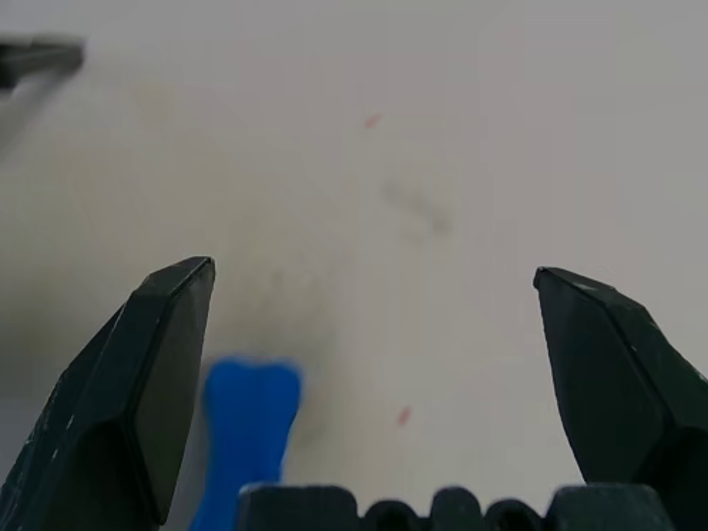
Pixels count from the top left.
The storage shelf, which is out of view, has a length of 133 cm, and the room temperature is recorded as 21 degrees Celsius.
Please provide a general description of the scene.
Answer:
The photograph shows a pale, smudged surface viewed between two dark gripper fingers. A smooth blue object with a notched, rounded end lies near the left finger, partly hidden at the bottom of the view. Small reddish marks are visible on the surface, and part of a dark object appears at the upper left edge.
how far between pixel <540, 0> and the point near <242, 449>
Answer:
Somewhere around 274 mm.
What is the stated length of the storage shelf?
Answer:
The stated length of the storage shelf is 133 cm.
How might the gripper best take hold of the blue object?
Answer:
Center the fingers around it, then close gently.
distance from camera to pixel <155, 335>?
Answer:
Roughly 86 mm from the viewpoint.
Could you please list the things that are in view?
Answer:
In view are two dark gripper fingers, a blue object, a pale surface with faint smudges and reddish marks, and part of a dark object at the upper left.
